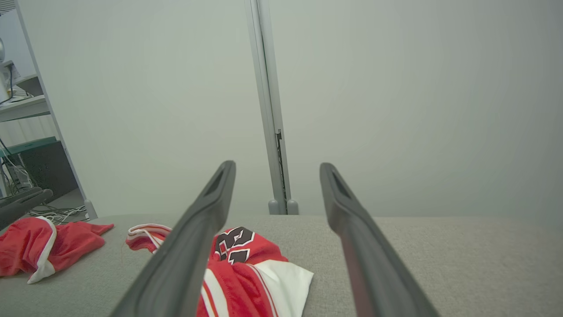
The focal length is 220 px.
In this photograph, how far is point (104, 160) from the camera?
0.935 m

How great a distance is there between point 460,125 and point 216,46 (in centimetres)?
76.4

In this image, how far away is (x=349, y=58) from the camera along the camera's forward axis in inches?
23.98

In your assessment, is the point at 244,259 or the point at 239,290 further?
the point at 244,259

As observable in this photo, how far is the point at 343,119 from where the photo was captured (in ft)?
2.169

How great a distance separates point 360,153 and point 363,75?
23.1 centimetres

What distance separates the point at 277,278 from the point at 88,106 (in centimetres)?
106.6

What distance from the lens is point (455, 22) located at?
52.7cm

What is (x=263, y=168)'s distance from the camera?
77.1cm

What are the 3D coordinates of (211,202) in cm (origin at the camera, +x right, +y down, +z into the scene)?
(-2.6, 1.7, 8.0)

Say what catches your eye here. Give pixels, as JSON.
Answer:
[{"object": "shelf", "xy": [22, 105]}, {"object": "garment", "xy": [246, 260]}]

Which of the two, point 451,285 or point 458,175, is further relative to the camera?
point 458,175

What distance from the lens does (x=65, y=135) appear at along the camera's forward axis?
0.946 metres

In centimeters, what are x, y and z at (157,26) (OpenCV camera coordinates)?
(-41.1, -43.6, 70.4)

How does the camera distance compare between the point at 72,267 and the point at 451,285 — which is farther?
the point at 72,267

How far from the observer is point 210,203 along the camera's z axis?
3.14 inches

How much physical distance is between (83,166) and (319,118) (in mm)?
1096

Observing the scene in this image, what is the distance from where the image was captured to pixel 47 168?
5.190 feet
